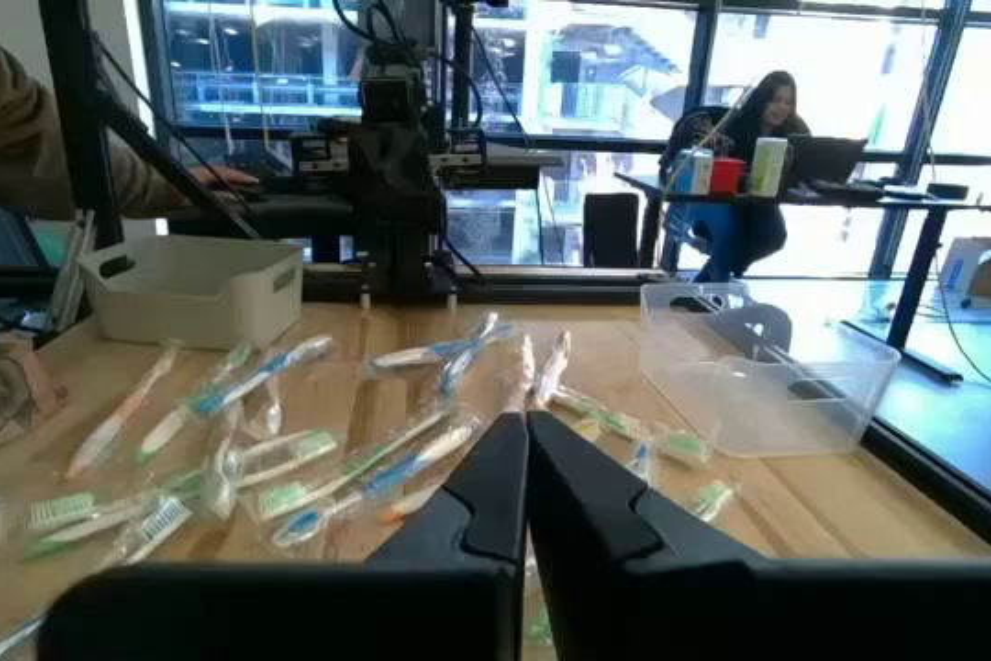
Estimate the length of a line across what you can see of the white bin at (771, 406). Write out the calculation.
Real span ≈ 20.2 cm
Edges: (641, 332), (868, 421)
Span in pixels = √((868 − 641)² + (421 − 332)²) = 244 px
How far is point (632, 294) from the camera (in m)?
0.788
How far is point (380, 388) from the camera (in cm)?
52.9
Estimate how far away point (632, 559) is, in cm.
5.8
